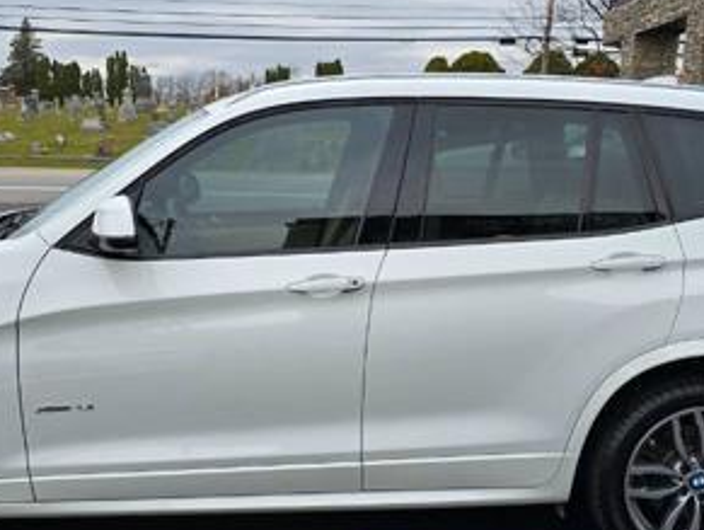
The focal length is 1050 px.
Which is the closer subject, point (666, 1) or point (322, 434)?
point (322, 434)

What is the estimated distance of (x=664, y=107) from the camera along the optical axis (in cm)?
387

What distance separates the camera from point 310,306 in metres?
3.49

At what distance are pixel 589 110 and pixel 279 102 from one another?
3.63 feet

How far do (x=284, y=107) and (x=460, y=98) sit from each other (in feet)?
2.04

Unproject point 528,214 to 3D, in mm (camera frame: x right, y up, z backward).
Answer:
(615, 175, -3700)

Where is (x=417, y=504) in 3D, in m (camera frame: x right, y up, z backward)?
(0.23, -0.85, -3.68)

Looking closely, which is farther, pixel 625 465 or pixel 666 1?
pixel 666 1

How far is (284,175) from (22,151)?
35.1m

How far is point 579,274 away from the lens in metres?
3.63

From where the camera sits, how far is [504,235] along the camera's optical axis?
3.65 metres

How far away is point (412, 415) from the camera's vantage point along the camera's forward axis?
11.9ft

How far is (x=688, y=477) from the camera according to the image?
148 inches

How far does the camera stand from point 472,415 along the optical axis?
3654 mm

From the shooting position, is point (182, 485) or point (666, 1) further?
point (666, 1)

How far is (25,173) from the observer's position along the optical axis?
2633 cm

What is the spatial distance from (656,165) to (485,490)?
131cm

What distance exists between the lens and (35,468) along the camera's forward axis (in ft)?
11.5

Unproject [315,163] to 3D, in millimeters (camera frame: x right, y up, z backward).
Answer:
(-127, 352, -3693)

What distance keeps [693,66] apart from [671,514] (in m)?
13.4

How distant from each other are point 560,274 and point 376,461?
90 centimetres
